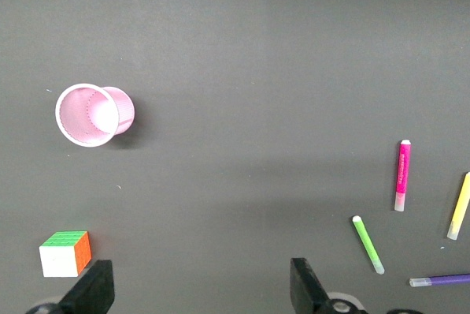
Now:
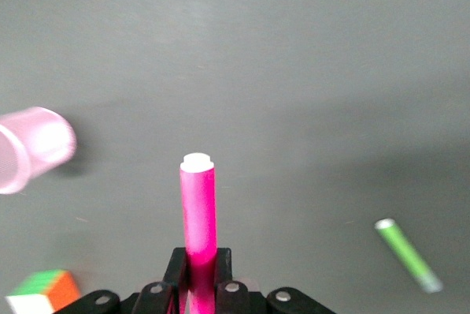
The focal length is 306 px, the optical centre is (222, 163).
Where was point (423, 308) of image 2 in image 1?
[371, 288]
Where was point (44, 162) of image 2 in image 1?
[118, 130]
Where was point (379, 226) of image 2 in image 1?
[353, 220]
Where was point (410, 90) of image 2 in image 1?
[385, 128]
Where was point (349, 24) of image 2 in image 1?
[356, 77]
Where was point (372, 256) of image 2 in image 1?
[343, 244]
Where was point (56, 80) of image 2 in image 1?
[134, 68]
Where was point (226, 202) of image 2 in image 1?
[246, 188]
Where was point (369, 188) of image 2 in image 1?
[350, 192]
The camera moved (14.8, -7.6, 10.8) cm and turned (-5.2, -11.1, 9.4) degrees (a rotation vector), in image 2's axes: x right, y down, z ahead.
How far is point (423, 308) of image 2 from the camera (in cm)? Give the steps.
In image 1: (371, 288)
Lens distortion: small
Corrected for the turn = (371, 288) rotated by (5.2, 11.1, -9.4) degrees = (466, 237)
Parallax in y = 237 - 308 = -71 px
Pixels from centre = 237 - 163 = 74 px
Depth = (focal length * move down - pixels from centre * move ahead) / parallax = (306 * (-7.6) - 74 * 10.8) / (-71) = (-2325.6 - 799.2) / (-71) = -3124.8 / (-71) = 44.0 cm
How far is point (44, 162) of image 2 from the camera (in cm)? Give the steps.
In image 1: (118, 130)
Lens distortion: small
Corrected for the turn = (118, 130) rotated by (5.2, 11.1, -9.4) degrees = (174, 116)
Parallax in x = 174 - 44 = 130 px
Pixels from centre = 174 - 222 = -48 px
Depth = (focal length * move right - pixels from centre * move ahead) / parallax = (306 * 14.8 - (-48) * 10.8) / 130 = (4528.8 - (-518.4)) / 130 = 5047.2 / 130 = 38.8 cm
